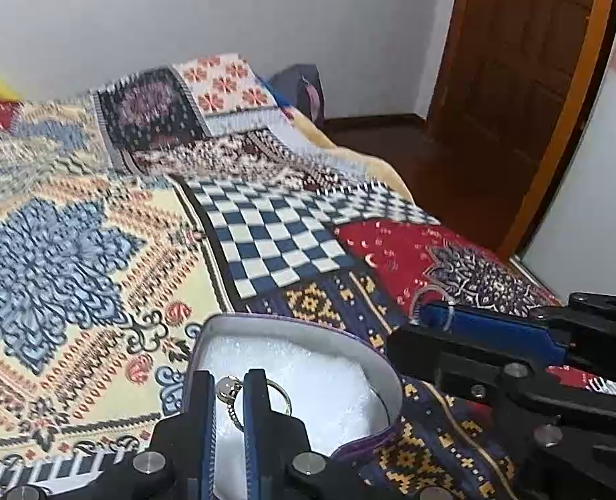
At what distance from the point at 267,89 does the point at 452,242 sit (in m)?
0.458

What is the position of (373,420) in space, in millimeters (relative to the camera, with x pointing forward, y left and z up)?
(168, -31, -73)

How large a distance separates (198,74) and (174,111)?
0.341ft

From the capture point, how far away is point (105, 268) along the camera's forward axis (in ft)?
0.738

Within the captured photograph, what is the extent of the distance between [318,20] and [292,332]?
160.7cm

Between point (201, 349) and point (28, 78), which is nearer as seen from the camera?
point (201, 349)

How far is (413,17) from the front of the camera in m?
1.736

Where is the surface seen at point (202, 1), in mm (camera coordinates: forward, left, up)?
(1173, 314, 850)

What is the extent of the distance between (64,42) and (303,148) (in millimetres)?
971

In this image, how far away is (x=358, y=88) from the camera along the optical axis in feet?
6.042

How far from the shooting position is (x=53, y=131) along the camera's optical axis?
1.666ft

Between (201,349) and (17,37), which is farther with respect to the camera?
(17,37)

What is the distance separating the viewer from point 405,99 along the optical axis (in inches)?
81.93

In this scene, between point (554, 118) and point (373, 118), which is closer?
point (554, 118)

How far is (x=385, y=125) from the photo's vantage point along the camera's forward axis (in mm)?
2109

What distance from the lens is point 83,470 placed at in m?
0.141

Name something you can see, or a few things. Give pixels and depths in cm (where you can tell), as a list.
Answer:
- silver ring [234,390]
- wooden door [533,16]: 137.8 cm
- heart-shaped jewelry box [372,379]: 18.4 cm

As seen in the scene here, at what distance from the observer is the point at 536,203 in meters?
1.079
